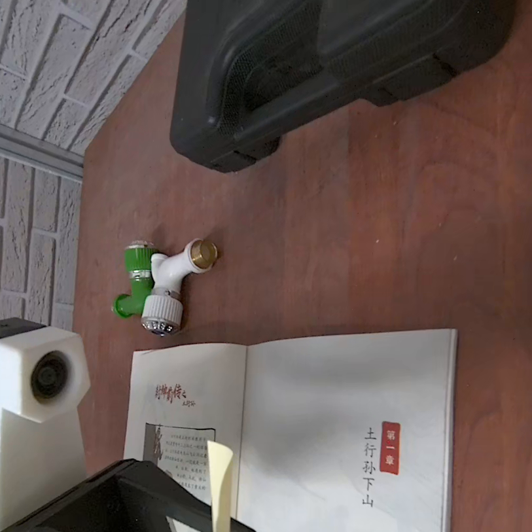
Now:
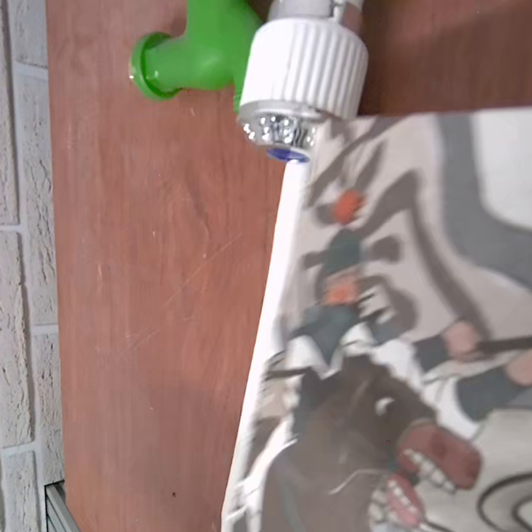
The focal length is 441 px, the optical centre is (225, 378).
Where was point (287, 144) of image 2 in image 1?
[156, 330]
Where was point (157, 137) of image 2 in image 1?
[125, 334]
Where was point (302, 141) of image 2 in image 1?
[161, 329]
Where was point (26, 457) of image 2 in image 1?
out of view
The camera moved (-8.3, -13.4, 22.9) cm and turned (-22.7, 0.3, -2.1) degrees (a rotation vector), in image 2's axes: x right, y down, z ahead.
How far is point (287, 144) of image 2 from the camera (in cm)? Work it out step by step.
Same point in image 1: (156, 330)
Lens distortion: small, but non-square pixels can throw off triangulation
Depth ≈ 14.2 cm
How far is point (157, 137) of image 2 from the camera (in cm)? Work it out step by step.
Same point in image 1: (125, 334)
Lens distortion: small, but non-square pixels can throw off triangulation
Depth ≈ 26.5 cm
